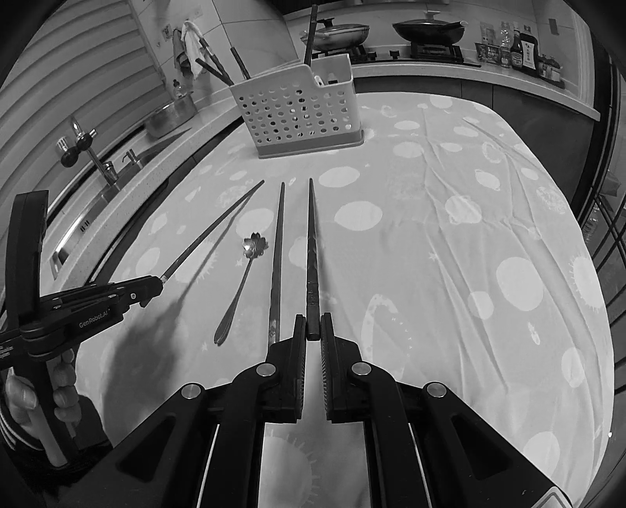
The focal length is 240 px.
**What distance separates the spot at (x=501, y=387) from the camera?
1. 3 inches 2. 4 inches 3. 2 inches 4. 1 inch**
2. 4 inches

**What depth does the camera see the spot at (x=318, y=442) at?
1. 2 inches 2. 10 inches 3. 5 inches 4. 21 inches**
3. 5 inches

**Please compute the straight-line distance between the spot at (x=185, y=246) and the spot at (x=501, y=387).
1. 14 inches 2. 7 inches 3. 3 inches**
1. 14 inches

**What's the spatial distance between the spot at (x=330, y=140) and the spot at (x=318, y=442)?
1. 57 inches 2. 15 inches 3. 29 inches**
2. 15 inches

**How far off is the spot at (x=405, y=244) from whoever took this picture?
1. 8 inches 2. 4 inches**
1. 8 inches

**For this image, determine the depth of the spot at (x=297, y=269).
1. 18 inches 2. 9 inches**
2. 9 inches

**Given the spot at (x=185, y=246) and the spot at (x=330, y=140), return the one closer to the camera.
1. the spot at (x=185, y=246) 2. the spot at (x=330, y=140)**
1. the spot at (x=185, y=246)

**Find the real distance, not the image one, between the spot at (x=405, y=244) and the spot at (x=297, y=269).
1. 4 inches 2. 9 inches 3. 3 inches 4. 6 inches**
1. 4 inches

